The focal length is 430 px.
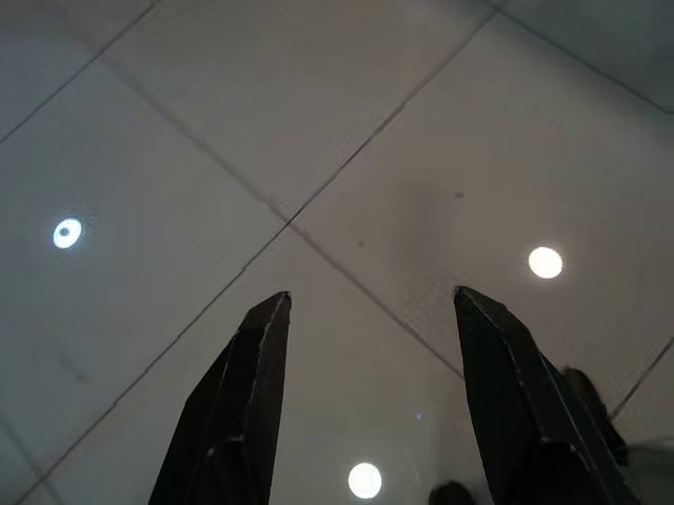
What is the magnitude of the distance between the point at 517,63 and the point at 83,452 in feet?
3.654

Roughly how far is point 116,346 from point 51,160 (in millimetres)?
431

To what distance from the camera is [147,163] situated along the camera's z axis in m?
0.875

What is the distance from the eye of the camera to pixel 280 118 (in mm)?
858

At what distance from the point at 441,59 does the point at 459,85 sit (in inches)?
2.70

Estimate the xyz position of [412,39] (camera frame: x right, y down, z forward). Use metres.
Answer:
(0.144, -0.436, 0.882)

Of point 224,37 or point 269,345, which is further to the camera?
point 224,37

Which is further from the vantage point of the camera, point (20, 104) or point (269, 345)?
point (20, 104)

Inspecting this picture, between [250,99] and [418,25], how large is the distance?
380 millimetres

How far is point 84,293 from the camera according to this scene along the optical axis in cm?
84.8

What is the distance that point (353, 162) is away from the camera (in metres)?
0.826

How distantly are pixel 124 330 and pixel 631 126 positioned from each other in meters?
1.070

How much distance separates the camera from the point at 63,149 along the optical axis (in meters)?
0.910

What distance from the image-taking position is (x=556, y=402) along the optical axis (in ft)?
0.240

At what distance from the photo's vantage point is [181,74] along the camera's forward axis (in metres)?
0.906

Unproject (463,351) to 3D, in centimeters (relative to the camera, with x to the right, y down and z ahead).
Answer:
(3.0, 2.4, 10.5)

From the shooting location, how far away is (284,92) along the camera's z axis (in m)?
0.873

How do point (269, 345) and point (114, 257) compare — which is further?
point (114, 257)

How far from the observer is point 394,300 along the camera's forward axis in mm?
736

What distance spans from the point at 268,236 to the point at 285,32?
1.486 feet

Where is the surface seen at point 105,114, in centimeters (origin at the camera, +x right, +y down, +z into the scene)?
(-50.4, -29.4, 91.4)
